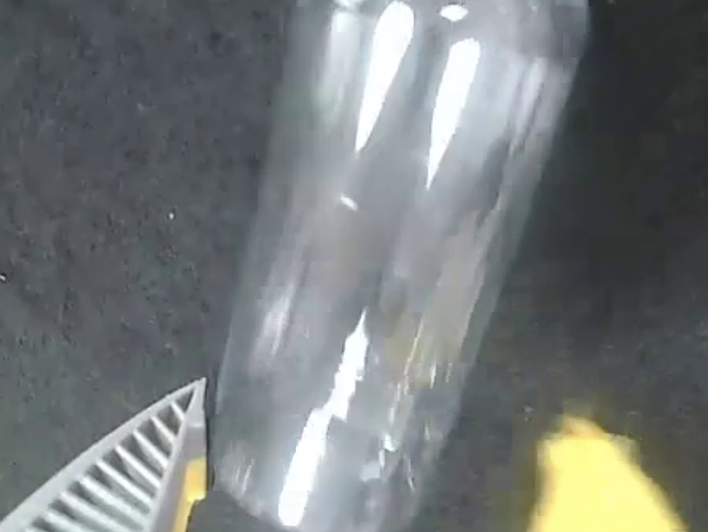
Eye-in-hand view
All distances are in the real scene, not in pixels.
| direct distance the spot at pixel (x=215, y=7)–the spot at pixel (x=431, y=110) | 54 mm |
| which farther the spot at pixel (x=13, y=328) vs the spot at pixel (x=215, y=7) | The spot at pixel (x=13, y=328) |
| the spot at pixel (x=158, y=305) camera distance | 164 mm |
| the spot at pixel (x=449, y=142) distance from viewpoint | 113 mm |
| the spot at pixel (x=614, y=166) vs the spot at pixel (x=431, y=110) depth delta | 27 mm |
